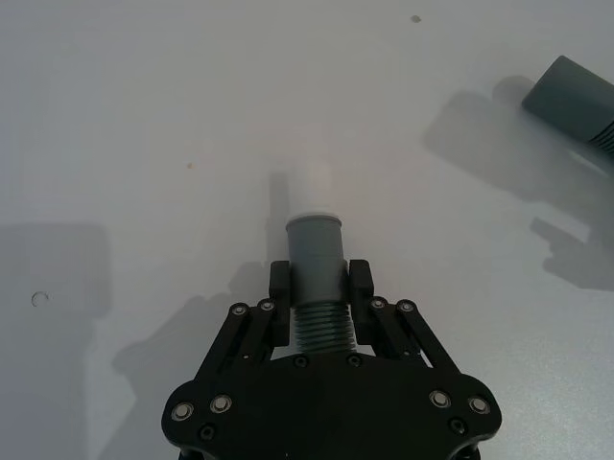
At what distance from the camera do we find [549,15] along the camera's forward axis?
8.96 inches

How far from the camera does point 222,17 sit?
22.8cm

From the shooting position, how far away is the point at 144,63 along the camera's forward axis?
220 mm

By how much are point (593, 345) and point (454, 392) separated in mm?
121

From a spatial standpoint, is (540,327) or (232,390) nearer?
(232,390)

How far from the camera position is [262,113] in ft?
0.688

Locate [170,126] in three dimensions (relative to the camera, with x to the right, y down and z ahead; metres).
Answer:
(-0.075, -0.059, 0.209)

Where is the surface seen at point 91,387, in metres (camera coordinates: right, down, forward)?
(-0.098, 0.071, 0.170)

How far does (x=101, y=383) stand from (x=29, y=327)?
4.7cm

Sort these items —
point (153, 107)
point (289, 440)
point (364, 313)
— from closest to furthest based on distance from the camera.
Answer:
point (289, 440), point (364, 313), point (153, 107)

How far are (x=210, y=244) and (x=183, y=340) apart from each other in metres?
0.047

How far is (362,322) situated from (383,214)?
0.062m

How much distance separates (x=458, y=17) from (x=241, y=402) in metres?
0.242

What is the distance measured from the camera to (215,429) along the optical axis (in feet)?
0.305

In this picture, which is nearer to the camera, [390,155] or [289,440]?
[289,440]

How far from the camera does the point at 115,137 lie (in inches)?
8.16

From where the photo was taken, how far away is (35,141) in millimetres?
205

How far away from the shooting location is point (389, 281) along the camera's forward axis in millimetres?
182

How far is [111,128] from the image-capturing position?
0.209 metres

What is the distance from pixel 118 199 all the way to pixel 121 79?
76 mm

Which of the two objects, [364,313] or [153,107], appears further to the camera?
[153,107]

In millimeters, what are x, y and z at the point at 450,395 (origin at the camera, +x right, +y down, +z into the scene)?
(38, 43, 98)

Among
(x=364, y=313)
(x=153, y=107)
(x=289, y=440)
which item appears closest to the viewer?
(x=289, y=440)
